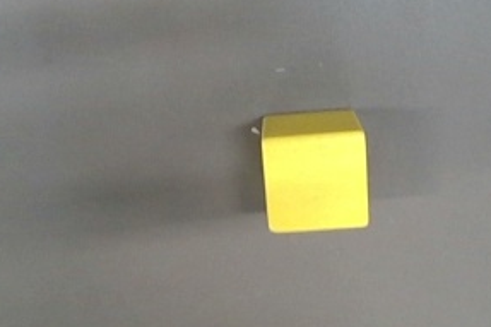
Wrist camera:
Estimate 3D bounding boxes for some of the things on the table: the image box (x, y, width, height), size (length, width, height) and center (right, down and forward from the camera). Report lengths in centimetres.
yellow cube: [262, 110, 108, 123], [5.5, 5.1, 4.4], [3.6, 0.0, 34.9] cm

